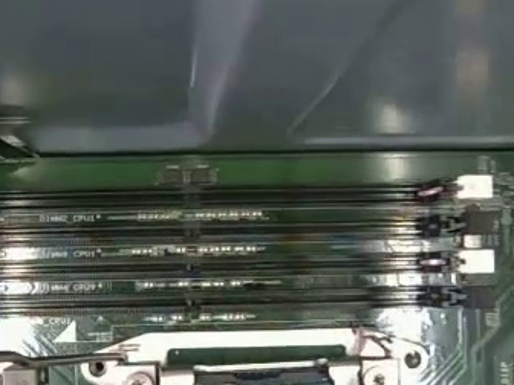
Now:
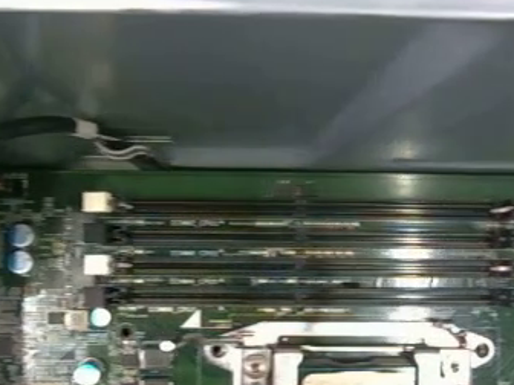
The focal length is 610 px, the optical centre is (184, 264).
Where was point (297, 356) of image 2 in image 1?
[188, 375]
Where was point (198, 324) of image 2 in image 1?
[73, 338]
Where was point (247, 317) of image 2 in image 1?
[131, 327]
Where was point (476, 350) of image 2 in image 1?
[405, 360]
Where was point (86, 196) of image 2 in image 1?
out of view
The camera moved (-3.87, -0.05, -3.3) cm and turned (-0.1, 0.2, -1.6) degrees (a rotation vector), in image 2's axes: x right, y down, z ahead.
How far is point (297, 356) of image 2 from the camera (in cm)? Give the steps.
In image 1: (188, 375)
Lens distortion: small
Corrected for the turn = (188, 375) rotated by (0.1, -0.2, 1.6) degrees = (183, 374)
Disparity in x = 183 - 297 = -114 px
Pixels from centre = 183 - 184 = -1 px
Depth = (focal length × move right - pixels from centre × move ahead) / disparity = (610 × (-3.87) - (-1) × (-3.3)) / (-114) = (-2360.7 - 3.3) / (-114) = -2364 / (-114) = 20.7 cm
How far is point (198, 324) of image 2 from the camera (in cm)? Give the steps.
In image 1: (73, 338)
Lens distortion: small
Corrected for the turn = (73, 338) rotated by (0.1, -0.2, 1.6) degrees = (69, 334)
Disparity in x = 69 - 198 = -129 px
Pixels from centre = 69 - 184 = -115 px
Depth = (focal length × move right - pixels from centre × move ahead) / disparity = (610 × (-3.87) - (-115) × (-3.3)) / (-129) = (-2360.7 - 379.5) / (-129) = -2740.2 / (-129) = 21.2 cm
